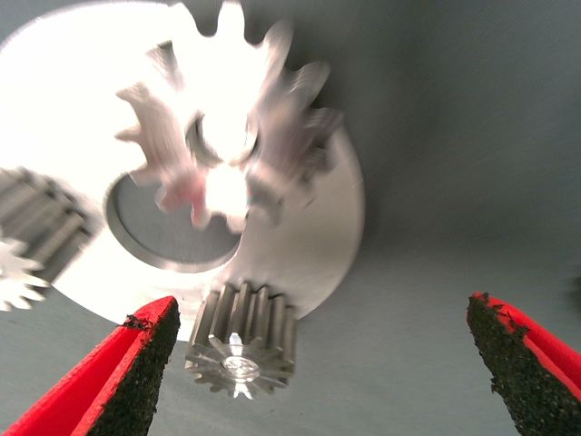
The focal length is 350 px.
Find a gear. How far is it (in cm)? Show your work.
Pixel: (241, 350)
Edges: (237, 395), (244, 284)
Size in pixels = √((244 - 237)² + (395 - 284)²) = 111 px
Real size ≈ 4.4 cm
Distance from the camera = focal length × real size / size in pixels = 350 × 4.4 / 111 = 13.9 cm
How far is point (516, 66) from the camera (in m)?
0.102
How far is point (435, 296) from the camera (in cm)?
15.8
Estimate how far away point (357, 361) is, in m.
0.185
